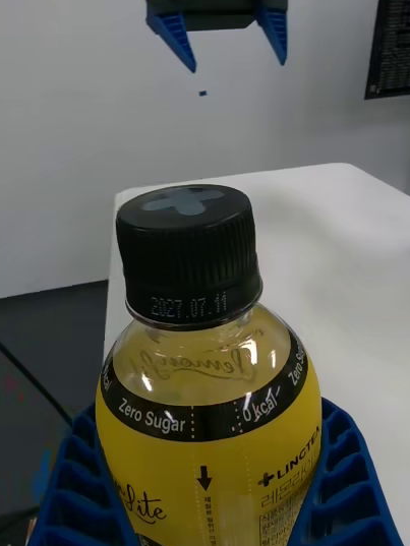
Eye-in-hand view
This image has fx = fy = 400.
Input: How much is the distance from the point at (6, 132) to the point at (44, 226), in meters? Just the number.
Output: 0.41
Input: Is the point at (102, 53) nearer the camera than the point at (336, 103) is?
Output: Yes.
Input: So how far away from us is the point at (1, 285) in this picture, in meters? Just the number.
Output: 1.88
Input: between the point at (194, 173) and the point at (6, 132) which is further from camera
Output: point at (194, 173)
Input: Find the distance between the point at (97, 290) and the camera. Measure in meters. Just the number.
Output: 1.97
